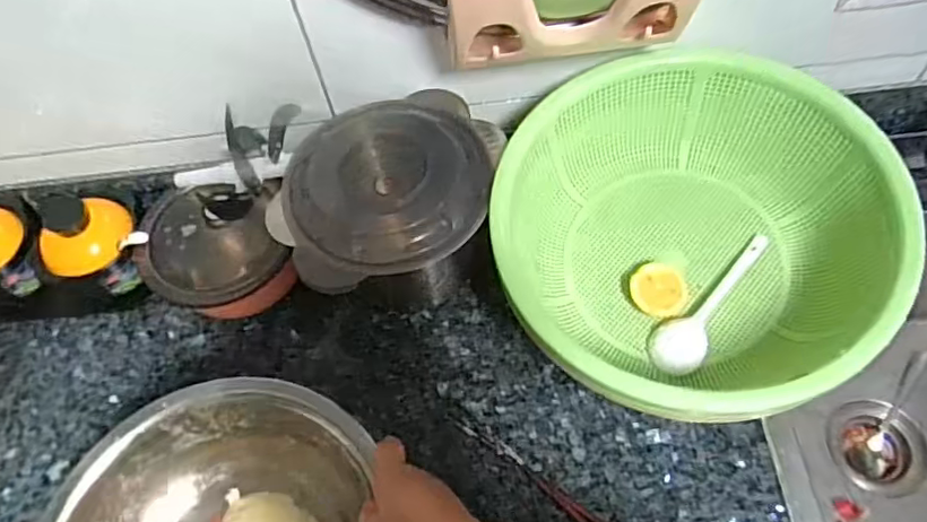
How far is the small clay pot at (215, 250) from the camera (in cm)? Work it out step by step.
Edges: (133, 253), (290, 252)
True size parallel to the image plane ≈ 15.9 cm
Apparent size = √((290 - 133)² + (253 - 252)²) = 157 px
Focal length ≈ 640 px
Distance = focal length × true size / apparent size = 640 × 15.9 / 157 = 64.8 cm
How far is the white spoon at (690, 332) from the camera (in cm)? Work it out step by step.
Edges: (649, 357), (768, 244)
True size parallel to the image plane ≈ 15.1 cm
Apparent size = √((768 - 649)² + (357 - 244)²) = 164 px
Distance = focal length × true size / apparent size = 640 × 15.1 / 164 = 58.9 cm
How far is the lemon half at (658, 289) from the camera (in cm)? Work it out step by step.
Edges: (628, 290), (688, 290)
True size parallel to the image plane ≈ 5.6 cm
Apparent size = 688 - 628 = 60 px
Distance = focal length × true size / apparent size = 640 × 5.6 / 60 = 59.7 cm
